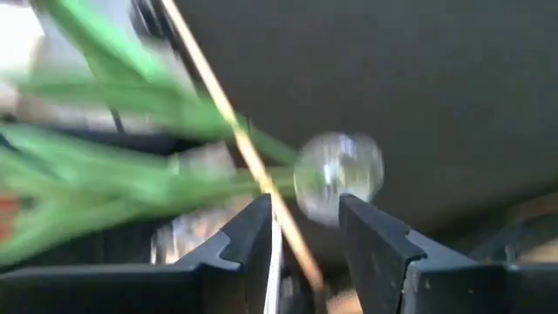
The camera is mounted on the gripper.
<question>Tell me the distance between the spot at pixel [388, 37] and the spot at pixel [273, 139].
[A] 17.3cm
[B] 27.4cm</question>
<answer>[A] 17.3cm</answer>
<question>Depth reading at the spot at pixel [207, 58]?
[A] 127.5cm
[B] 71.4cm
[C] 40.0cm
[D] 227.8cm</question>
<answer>[C] 40.0cm</answer>
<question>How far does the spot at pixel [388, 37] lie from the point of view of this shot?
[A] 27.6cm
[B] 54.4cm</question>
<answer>[A] 27.6cm</answer>
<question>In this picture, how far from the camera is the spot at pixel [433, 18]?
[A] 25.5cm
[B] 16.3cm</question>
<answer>[A] 25.5cm</answer>
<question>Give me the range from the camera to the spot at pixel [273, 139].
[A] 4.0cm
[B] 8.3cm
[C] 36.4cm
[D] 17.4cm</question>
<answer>[C] 36.4cm</answer>
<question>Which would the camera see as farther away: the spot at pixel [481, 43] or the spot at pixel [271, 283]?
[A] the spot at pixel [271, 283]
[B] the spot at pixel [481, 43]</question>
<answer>[A] the spot at pixel [271, 283]</answer>
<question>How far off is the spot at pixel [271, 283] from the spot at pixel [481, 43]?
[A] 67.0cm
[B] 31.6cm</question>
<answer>[B] 31.6cm</answer>
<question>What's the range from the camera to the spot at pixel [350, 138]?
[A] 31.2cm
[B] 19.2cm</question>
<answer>[A] 31.2cm</answer>
